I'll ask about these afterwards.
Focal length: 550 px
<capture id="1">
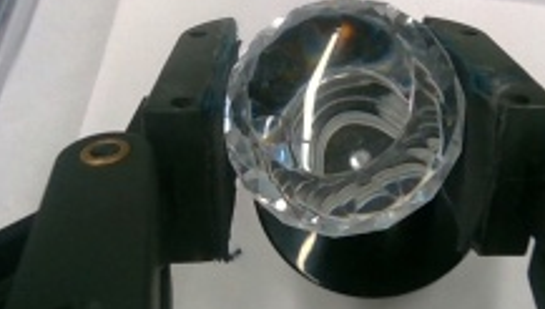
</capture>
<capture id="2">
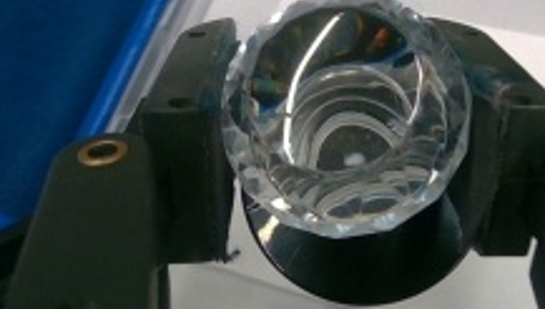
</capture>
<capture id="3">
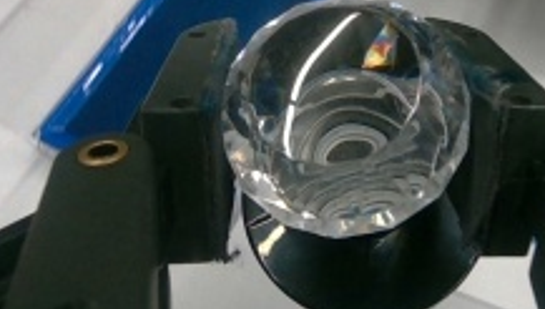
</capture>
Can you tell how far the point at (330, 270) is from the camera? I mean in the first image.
109 mm
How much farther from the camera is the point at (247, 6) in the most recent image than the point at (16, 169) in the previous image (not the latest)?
77 mm
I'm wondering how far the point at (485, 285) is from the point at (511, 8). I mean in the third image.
134 mm
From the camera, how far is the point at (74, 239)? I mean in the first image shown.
64 mm
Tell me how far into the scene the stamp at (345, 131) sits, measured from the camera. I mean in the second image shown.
79 mm
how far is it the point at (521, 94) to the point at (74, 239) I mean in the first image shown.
63 mm
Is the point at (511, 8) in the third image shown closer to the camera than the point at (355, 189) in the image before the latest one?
nope
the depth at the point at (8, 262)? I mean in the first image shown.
74 mm
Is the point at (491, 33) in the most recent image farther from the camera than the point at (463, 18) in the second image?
yep
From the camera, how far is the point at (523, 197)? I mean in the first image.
83 mm
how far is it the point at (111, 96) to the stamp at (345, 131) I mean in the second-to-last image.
120 mm
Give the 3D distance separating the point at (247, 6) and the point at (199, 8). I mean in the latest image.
23 mm
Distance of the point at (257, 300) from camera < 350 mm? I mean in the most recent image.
yep
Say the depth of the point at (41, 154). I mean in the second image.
178 mm
